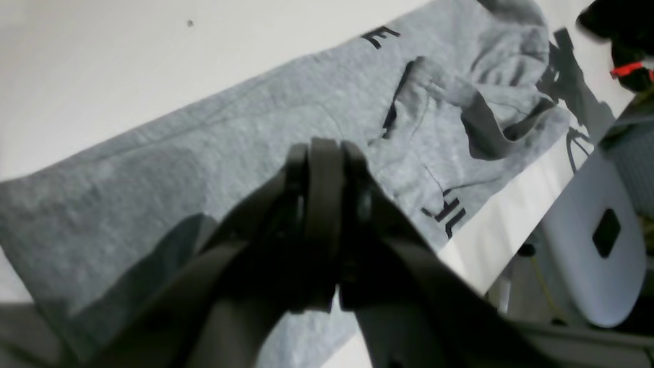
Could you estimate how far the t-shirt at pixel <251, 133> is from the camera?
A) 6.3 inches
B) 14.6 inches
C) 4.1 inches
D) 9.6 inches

D

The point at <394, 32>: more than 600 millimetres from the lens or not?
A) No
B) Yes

A

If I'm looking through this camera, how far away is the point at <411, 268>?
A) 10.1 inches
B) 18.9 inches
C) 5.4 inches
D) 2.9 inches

D

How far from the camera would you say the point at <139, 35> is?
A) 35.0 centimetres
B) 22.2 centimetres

B

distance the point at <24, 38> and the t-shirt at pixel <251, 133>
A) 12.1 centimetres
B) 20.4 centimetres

A

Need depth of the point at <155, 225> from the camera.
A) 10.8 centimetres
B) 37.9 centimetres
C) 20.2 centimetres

C

